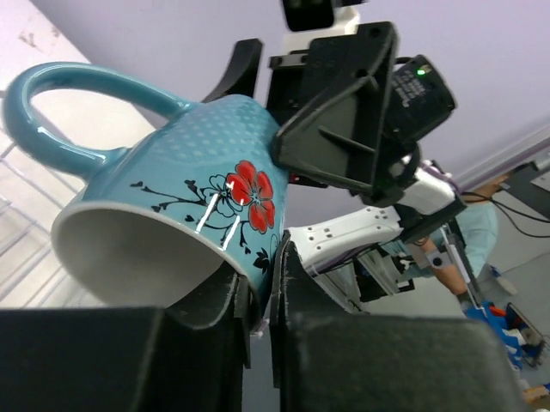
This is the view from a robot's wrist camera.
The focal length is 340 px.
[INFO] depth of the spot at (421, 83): 267 mm
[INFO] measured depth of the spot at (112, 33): 651 mm
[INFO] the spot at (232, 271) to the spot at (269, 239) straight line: 25 mm
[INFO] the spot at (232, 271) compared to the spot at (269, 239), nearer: the spot at (232, 271)
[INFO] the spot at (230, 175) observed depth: 121 mm
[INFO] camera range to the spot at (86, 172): 127 mm
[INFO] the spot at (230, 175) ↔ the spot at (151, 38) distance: 665 mm
